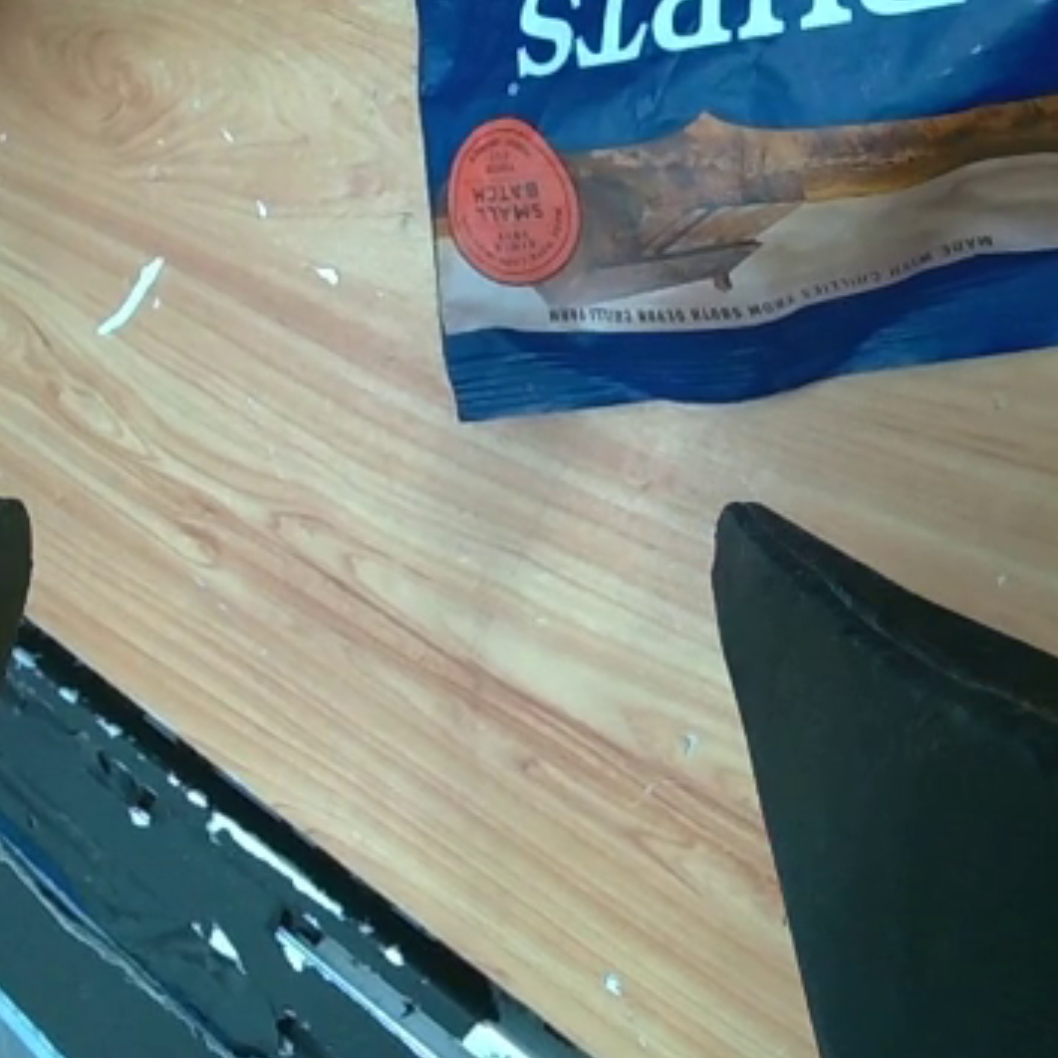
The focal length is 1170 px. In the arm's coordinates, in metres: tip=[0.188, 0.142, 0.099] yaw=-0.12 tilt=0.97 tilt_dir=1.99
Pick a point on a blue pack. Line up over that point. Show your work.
Blue pack: at (799, 97)
Where the gripper would land: (667, 454)
Offset right in the picture ≈ 0.036 m
Offset up in the picture ≈ 0.059 m
Picture right, in the arm's axes = (cos(yaw), sin(yaw)) = (cos(-0.12), sin(-0.12)) = (0.993, -0.120)
Picture up, in the arm's axes = (-sin(yaw), cos(yaw)) = (0.120, 0.993)
Move = offset right × picture right + offset up × picture up = 0.036 × (0.993, -0.120) + 0.059 × (0.120, 0.993) = (0.043, 0.054) m
Target = tip + move = (0.188, 0.142) + (0.043, 0.054) = (0.231, 0.196) m
Distance to move = √(0.043² + 0.054²) = 0.069 m
Lined up before moving (within 0.02 m)? 0.069 ≥ 0.02, so no
